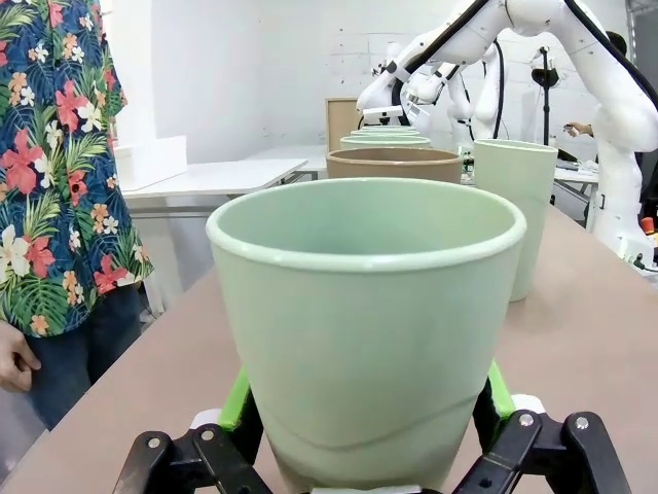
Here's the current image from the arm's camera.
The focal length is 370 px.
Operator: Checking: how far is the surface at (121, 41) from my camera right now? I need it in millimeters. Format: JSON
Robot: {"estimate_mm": 1564}
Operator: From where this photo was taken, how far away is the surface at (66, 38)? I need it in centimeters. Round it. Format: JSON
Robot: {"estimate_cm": 42}
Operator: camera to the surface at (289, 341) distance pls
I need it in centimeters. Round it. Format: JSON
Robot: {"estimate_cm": 7}
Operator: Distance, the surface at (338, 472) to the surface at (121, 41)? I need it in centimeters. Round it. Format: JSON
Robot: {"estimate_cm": 222}
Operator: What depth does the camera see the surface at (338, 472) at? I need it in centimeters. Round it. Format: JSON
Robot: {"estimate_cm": 9}
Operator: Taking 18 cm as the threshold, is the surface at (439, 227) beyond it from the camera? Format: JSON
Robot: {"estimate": false}
